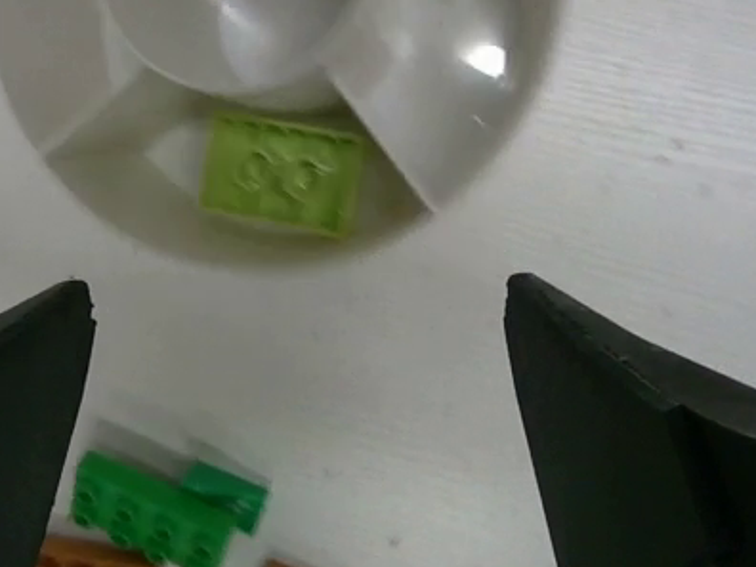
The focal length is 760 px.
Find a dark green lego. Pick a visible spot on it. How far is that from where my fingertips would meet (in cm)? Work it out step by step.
Where the fingertips would meet: pixel (298, 294), depth ≈ 14.9 cm
Dark green lego: pixel (149, 516), depth ≈ 27.6 cm
Forward = object depth - fingertip depth = 27.6 - 14.9 = 12.7 cm
Right of the fingertips ≈ -5.9 cm
Down from the fingertips ≈ 9.8 cm
Distance = √(forward² + right² + down²) = √(12.7² + (-5.9)² + 9.8²) = 17.1 cm
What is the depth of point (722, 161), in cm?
25.7
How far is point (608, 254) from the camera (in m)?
0.264
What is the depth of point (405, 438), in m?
0.279
